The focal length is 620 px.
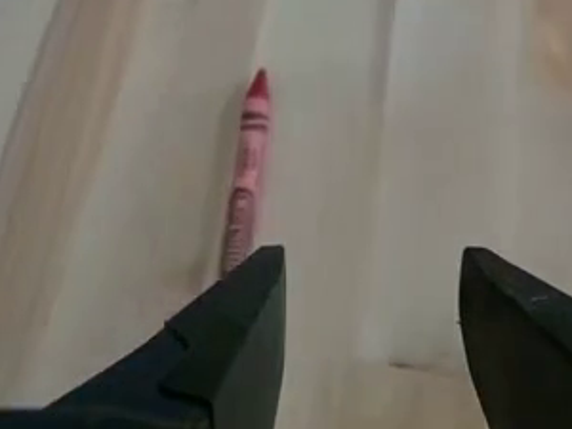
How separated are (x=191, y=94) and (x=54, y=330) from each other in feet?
0.277

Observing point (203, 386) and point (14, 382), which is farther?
point (14, 382)

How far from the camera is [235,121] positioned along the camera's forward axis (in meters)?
0.201

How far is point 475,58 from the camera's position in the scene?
0.199 meters

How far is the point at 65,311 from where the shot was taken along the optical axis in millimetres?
187

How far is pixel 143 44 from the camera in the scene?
216 mm

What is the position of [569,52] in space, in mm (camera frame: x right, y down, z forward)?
(94, -53, 196)

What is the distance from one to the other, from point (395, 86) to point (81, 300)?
11.7cm

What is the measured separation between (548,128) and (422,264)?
0.060 metres

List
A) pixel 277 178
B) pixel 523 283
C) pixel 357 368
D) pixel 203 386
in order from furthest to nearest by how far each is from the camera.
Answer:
pixel 277 178 > pixel 357 368 > pixel 523 283 > pixel 203 386

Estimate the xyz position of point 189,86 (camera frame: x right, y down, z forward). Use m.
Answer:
(-0.032, -0.043, 0.208)

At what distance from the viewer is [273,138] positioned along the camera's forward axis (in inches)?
7.78

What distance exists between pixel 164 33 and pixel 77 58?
31mm

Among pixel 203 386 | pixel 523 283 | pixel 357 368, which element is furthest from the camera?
pixel 357 368

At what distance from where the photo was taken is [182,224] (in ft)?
0.628

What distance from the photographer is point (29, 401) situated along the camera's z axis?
0.179 m

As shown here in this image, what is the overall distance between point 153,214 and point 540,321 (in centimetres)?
13.8

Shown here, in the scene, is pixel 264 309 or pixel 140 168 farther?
pixel 140 168

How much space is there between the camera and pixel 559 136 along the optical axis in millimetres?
186

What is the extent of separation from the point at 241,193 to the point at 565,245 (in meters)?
0.096

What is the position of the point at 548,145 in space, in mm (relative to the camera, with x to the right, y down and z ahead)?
(81, -21, 186)

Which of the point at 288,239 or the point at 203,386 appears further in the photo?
the point at 288,239

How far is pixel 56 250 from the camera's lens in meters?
0.194
